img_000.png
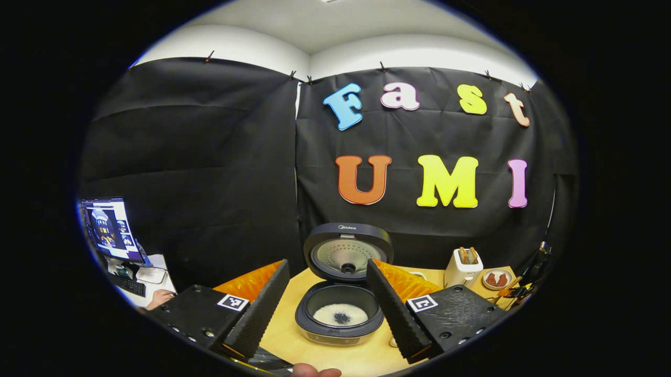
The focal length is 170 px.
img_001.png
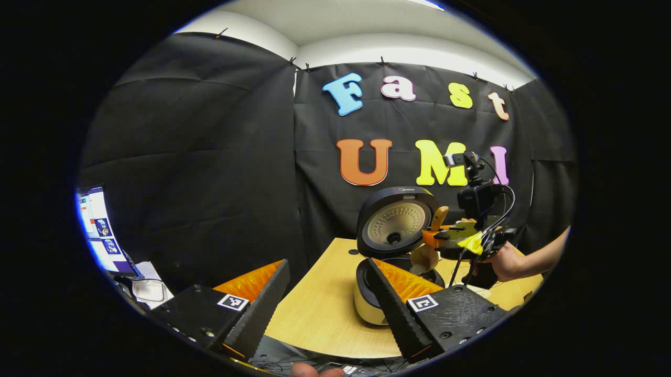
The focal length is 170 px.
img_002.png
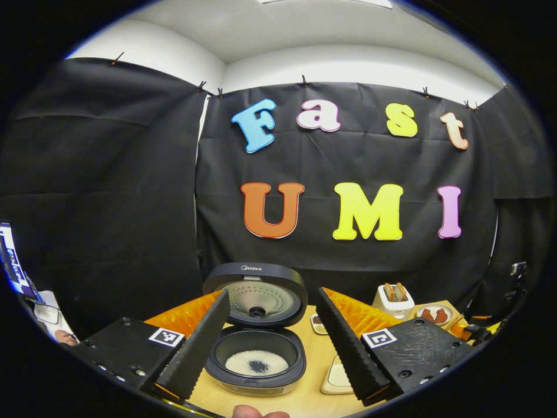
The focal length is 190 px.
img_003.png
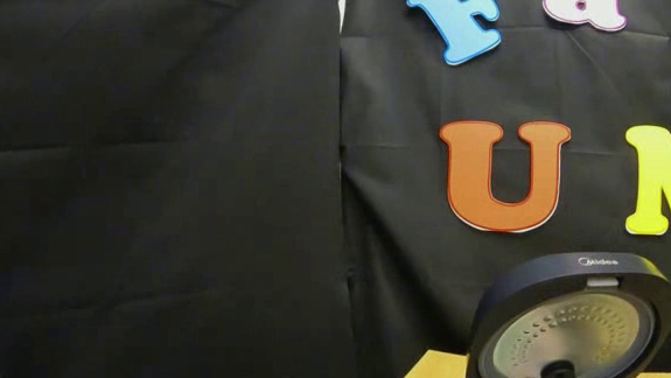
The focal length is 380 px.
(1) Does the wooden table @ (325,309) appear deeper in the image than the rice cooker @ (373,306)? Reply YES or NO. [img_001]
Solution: YES
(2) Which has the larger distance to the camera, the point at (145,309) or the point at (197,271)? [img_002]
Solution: the point at (197,271)
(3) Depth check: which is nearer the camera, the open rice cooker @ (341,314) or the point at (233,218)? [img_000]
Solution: the open rice cooker @ (341,314)
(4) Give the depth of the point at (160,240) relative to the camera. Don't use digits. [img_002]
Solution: seven hundred fifty-nine millimetres
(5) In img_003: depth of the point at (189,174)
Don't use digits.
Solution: seven hundred fourteen millimetres
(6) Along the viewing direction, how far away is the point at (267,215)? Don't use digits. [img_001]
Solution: eight hundred twenty millimetres
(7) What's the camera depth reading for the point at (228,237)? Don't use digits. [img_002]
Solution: nine hundred fourteen millimetres
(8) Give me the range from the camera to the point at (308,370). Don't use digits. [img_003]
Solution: eight hundred sixty-four millimetres
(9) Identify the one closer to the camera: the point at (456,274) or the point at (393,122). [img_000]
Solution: the point at (456,274)
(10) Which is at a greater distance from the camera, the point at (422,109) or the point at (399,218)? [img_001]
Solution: the point at (422,109)
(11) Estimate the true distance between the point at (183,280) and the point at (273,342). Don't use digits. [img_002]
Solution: seven hundred four millimetres
